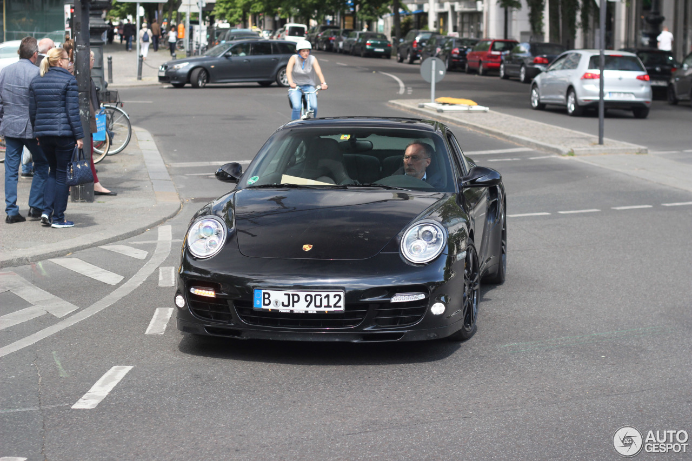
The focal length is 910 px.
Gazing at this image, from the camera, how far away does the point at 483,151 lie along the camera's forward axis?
53.9 feet

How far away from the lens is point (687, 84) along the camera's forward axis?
85.0ft

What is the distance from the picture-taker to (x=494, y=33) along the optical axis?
6650 centimetres

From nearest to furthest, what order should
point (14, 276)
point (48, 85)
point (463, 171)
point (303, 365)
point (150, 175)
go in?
point (303, 365) < point (463, 171) < point (14, 276) < point (48, 85) < point (150, 175)

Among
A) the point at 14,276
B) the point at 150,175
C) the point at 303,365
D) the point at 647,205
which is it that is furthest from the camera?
the point at 150,175

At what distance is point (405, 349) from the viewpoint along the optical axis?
540 centimetres

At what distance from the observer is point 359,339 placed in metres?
4.98

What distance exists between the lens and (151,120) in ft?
69.6

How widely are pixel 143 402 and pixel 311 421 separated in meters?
0.86

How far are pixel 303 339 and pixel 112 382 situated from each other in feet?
3.36

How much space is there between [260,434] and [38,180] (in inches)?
248

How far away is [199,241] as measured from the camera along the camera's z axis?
208 inches

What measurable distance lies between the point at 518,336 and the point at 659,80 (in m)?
25.3

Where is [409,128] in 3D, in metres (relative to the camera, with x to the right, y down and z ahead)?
(0.44, -0.71, 6.37)

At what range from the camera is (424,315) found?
5.02 m

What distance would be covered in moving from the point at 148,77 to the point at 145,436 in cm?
3363

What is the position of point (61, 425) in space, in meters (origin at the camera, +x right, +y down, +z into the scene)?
(-1.28, 0.88, 4.11)

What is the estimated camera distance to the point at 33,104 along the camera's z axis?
8875 millimetres

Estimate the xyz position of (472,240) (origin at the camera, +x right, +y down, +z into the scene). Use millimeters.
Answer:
(780, 60, 5652)

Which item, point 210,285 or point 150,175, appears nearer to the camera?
point 210,285

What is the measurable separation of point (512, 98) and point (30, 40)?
20.3m

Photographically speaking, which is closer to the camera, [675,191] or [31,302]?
[31,302]

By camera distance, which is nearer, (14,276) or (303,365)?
(303,365)
